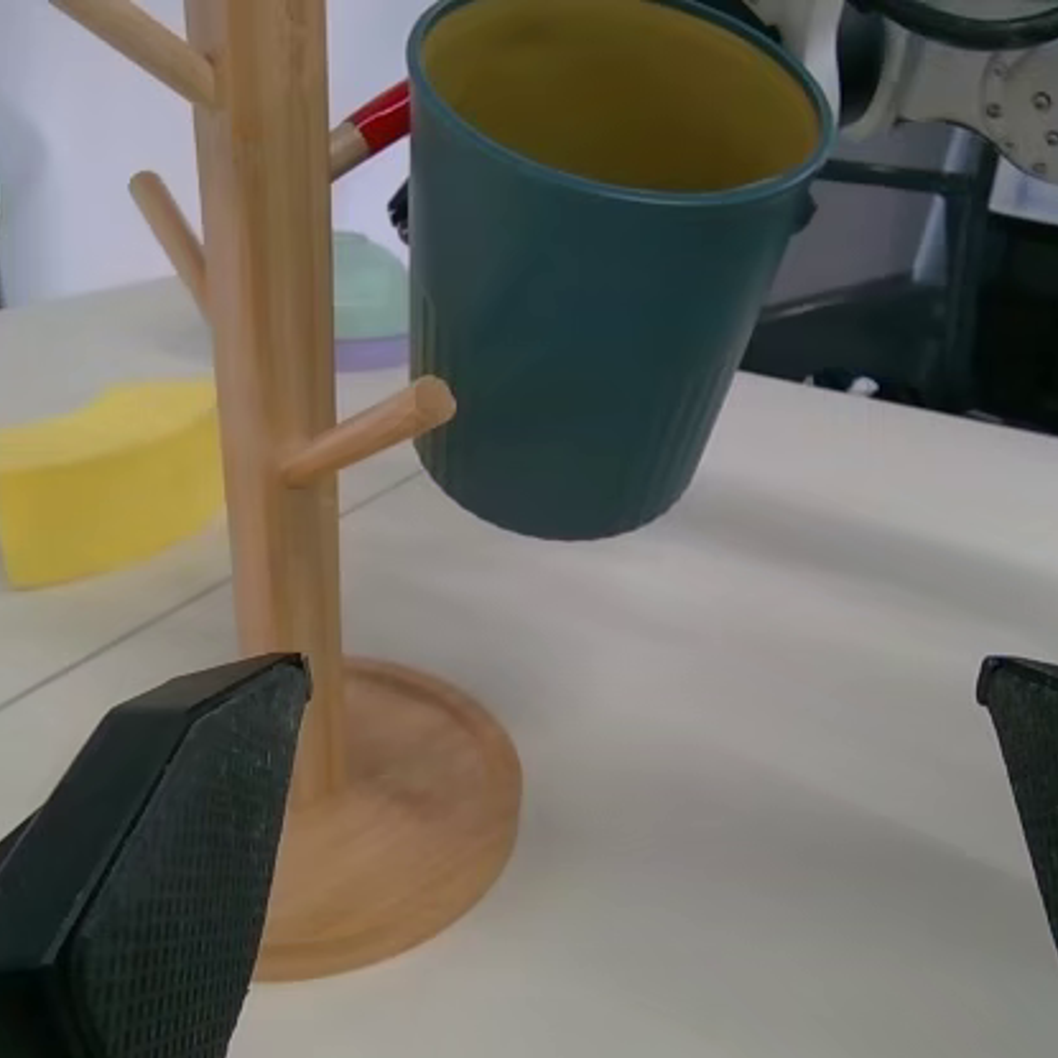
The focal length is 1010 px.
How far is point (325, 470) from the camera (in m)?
0.212
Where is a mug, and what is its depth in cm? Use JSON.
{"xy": [572, 274], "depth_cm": 18.6}
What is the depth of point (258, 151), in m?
0.186
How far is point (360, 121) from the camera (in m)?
0.206
